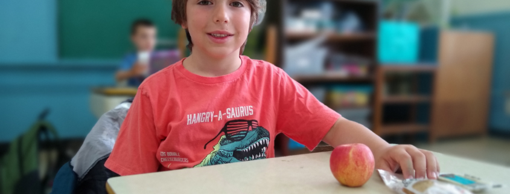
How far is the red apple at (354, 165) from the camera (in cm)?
53.4
